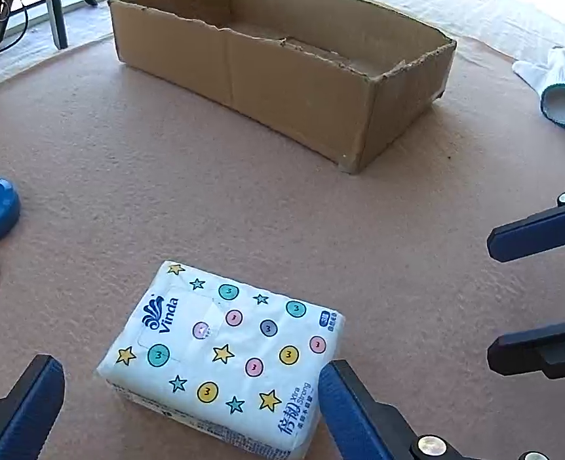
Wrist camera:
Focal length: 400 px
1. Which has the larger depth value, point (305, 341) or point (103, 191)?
point (103, 191)
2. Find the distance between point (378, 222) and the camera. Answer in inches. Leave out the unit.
8.7
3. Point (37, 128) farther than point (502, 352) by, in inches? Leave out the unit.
4.8
